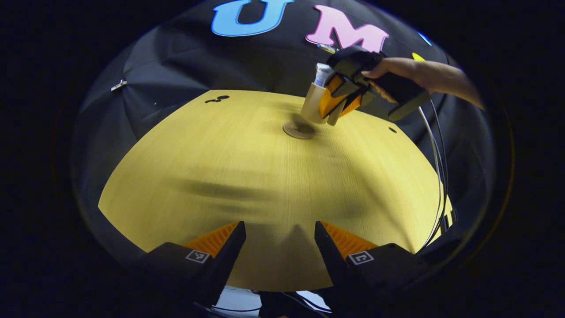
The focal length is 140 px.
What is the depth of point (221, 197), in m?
0.203
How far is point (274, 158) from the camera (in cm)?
29.0
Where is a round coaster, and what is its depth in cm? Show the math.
Location: (299, 130)
Edges: (283, 128), (315, 133)
Apparent size = √((315 - 283)² + (133 - 128)²) = 32 px
Physical size ≈ 9.2 cm
Depth = focal length · physical size / apparent size = 140 · 9.2 / 32 = 40.2 cm
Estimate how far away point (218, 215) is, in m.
0.179
